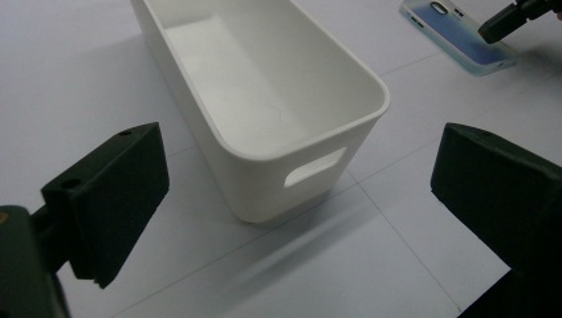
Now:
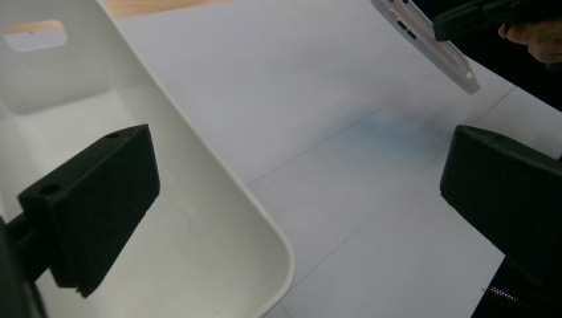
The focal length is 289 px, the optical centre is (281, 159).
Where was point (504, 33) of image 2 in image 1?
moved
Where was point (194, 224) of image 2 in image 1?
[284, 117]
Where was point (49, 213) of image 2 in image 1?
on the gripper
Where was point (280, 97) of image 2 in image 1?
[361, 27]
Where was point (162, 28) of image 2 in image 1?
out of view
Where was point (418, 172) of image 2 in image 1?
[507, 99]
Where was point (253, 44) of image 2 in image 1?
out of view
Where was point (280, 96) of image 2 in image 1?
[361, 26]
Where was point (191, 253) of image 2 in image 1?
[282, 138]
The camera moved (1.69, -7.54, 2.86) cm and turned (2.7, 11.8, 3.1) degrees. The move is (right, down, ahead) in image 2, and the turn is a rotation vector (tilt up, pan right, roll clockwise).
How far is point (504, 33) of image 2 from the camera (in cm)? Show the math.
Match in image 1: it moved, so can't triangulate
Estimated depth ~ 29.4 cm
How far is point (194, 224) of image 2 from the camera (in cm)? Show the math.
Match in image 1: (284, 117)
Lens distortion: small
With the camera's turn undone = (284, 117) rotated by (-2.7, -11.8, -3.1) degrees = (222, 132)
Shift in y = 132 - 224 = -92 px
Pixels from centre = 132 - 159 = -27 px
Depth = (focal length * move down - pixels from centre * move ahead) / shift = (289 * (-7.54) - (-27) * 2.86) / (-92) = (-2179.06 - (-77.22)) / (-92) = -2101.84 / (-92) = 22.8 cm
